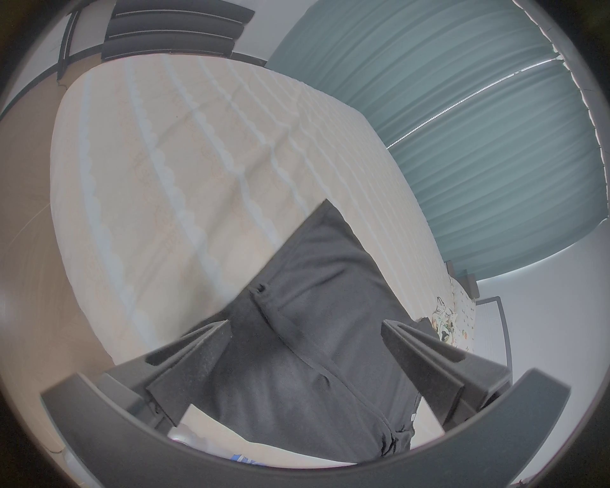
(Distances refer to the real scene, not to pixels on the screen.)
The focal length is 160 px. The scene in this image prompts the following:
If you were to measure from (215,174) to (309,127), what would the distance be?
0.29 meters

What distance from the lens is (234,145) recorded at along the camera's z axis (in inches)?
7.62

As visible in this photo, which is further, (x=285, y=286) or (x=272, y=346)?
(x=285, y=286)

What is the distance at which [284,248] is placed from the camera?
0.19 meters

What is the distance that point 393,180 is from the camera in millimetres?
721

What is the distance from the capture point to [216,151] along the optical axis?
0.17m

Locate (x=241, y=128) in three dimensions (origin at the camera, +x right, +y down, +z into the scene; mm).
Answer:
(-95, -176, 211)

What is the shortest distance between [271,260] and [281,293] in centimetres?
3.5

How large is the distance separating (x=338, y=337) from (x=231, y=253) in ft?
0.54

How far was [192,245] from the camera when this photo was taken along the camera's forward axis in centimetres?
13.0

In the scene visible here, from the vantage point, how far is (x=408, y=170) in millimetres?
1244

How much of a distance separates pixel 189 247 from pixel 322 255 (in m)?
0.15

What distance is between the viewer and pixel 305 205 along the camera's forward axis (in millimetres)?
240

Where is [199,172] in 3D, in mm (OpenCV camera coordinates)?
(-113, -77, 153)

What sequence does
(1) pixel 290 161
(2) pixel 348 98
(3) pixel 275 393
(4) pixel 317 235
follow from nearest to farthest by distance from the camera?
(3) pixel 275 393 → (4) pixel 317 235 → (1) pixel 290 161 → (2) pixel 348 98

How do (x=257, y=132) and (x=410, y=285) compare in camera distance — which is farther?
(x=410, y=285)

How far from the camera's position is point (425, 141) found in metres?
1.03

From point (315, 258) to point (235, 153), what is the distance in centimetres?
17.2

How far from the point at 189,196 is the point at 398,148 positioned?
5.290ft

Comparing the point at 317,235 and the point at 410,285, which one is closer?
the point at 317,235

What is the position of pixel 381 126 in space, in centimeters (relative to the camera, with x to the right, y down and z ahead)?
(68.0, -102.8, 117.3)

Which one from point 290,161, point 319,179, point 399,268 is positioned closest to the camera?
point 290,161

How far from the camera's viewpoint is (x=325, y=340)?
17.9 centimetres
